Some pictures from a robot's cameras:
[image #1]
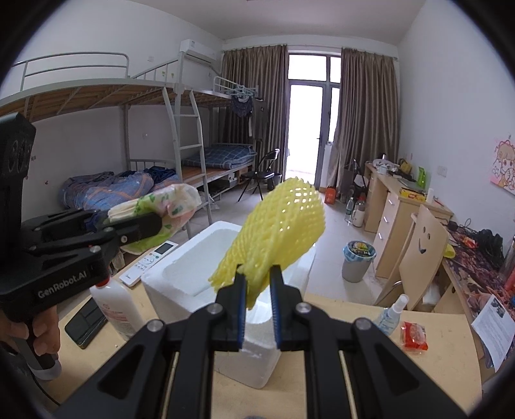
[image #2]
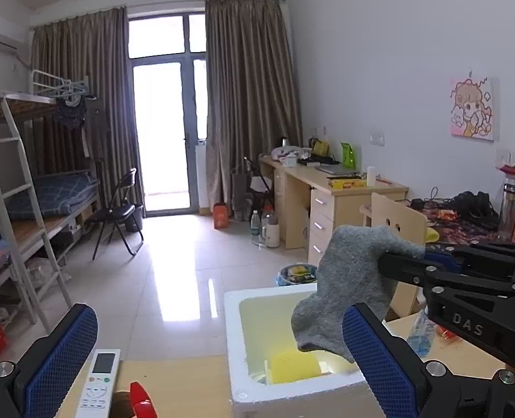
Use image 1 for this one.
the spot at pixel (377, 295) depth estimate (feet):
4.2
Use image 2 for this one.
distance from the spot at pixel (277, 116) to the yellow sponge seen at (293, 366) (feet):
11.3
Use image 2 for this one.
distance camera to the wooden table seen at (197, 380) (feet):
1.3
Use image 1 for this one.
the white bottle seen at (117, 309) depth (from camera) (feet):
0.7
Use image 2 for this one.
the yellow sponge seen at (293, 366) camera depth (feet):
1.2
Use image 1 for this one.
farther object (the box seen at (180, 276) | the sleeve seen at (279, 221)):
box
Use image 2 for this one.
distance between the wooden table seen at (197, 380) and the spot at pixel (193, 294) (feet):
5.3
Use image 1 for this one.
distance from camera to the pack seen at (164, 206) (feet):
0.5
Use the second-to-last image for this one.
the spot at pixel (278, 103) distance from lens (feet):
10.0
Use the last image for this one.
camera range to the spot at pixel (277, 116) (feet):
11.5
